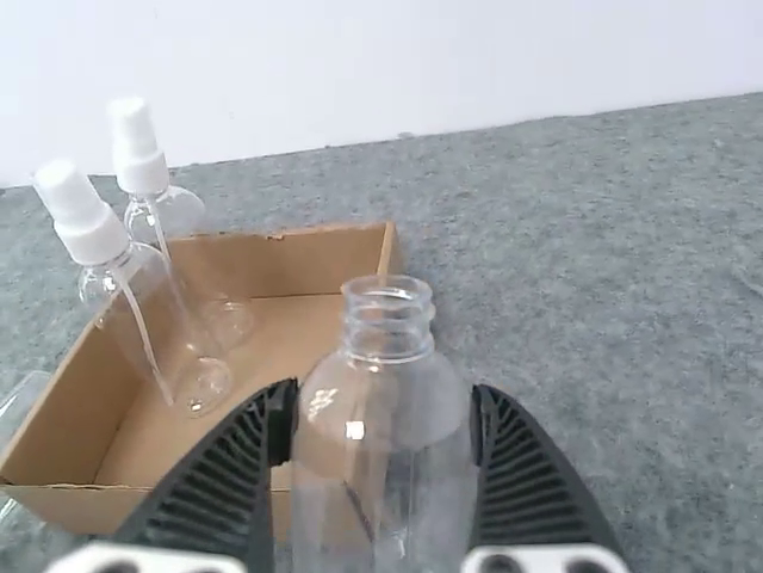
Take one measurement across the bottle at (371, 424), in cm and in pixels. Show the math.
Real size ≈ 3.8 cm
Endpoints: (297, 424), (469, 424)
Size in pixels = 469 − 297 = 172 px
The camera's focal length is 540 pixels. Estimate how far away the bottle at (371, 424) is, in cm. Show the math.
Depth = focal length × real size ÷ size in pixels = 540 × 3.8 ÷ 172 = 11.9 cm
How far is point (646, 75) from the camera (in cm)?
43.8
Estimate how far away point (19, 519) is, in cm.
25.8
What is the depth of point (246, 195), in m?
0.448
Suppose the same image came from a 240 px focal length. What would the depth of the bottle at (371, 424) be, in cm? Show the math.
Depth = focal length × real size ÷ size in pixels = 240 × 3.8 ÷ 172 = 5.3 cm
